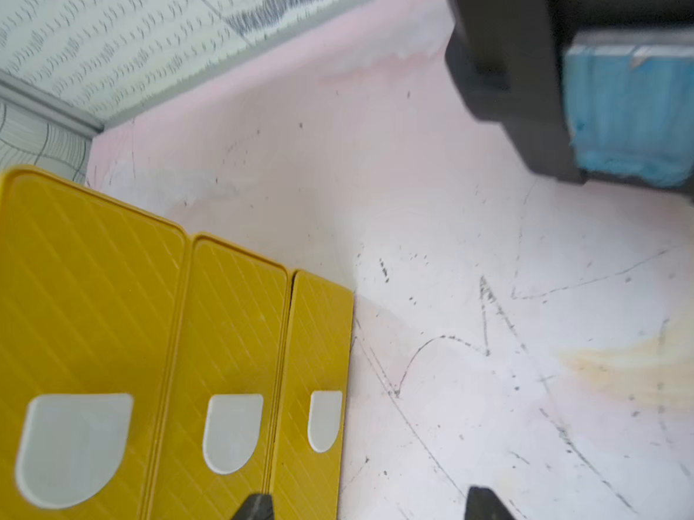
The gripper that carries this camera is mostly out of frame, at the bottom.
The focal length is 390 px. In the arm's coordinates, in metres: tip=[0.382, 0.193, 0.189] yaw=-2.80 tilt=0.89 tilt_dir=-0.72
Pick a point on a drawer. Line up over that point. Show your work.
Drawer: pixel (318, 337)
Going straight down, the gripper lands at: (517, 454)
Offset right in the image ≈ -0.117 m
Offset up in the image ≈ 0.068 m
Image right, in the arm's axes = (cos(yaw), sin(yaw)) = (cos(-2.80), sin(-2.80)) = (-0.942, -0.335)
Image up, in the arm's axes = (-sin(yaw), cos(yaw)) = (0.335, -0.942)
Move = offset right × image right + offset up × image up = -0.117 × (-0.942, -0.335) + 0.068 × (0.335, -0.942) = (0.133, -0.025) m
Target = tip + move = (0.382, 0.193) + (0.133, -0.025) = (0.515, 0.168) m
Distance to move = √(0.133² + (-0.025)²) = 0.135 m
Lined up before moving (within 0.02 m)? 0.135 ≥ 0.02, so no
